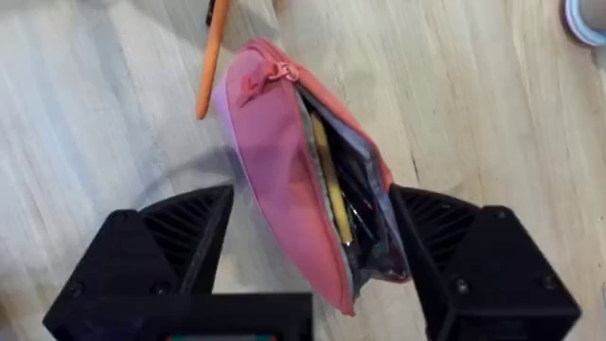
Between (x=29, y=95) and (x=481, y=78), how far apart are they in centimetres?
41.6

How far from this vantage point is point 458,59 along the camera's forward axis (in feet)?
1.136

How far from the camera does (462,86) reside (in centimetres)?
34.9

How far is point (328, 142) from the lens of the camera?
25.2 centimetres

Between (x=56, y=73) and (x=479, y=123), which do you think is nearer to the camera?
(x=56, y=73)

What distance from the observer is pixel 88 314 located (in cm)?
9.8

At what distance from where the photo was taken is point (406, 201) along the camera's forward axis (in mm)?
167

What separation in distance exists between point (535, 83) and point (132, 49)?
39.5cm

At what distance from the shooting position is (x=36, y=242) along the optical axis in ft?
0.986

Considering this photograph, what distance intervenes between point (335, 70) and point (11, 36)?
276mm

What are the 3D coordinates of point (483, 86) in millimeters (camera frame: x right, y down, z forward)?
(179, -81, 352)

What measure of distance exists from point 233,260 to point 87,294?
0.223m

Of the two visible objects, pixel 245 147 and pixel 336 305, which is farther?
pixel 245 147

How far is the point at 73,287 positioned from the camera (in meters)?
0.111

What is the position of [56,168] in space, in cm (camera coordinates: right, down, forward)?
(-21.7, 0.2, 29.9)

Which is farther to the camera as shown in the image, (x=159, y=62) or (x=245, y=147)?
(x=159, y=62)

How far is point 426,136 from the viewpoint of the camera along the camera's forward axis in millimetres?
346

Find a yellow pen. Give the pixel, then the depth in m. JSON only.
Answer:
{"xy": [331, 185], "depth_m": 0.257}
